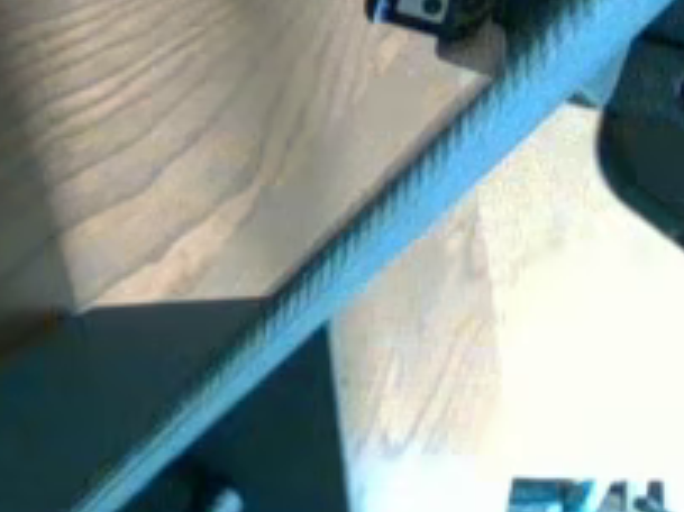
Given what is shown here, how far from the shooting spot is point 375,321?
2.129 feet

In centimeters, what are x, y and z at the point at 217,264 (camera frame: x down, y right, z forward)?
(0.3, -5.1, 43.5)

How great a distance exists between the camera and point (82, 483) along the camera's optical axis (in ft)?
0.587

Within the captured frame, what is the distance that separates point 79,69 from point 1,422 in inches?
5.81

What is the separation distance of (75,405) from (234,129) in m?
0.249

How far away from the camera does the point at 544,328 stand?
1035mm

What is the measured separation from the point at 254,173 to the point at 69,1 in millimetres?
158

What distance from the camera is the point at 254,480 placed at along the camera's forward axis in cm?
31.6

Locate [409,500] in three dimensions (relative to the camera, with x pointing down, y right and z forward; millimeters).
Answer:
(150, 37, 699)

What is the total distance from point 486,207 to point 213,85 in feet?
1.919

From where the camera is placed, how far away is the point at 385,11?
32.5cm

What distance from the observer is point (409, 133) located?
769 mm

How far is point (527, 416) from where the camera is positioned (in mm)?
1076

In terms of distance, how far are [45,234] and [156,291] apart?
0.072m

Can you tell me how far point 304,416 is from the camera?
30.7 centimetres

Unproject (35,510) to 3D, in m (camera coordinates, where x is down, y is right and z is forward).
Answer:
(0.041, -0.049, 0.172)

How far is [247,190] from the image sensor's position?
473 millimetres
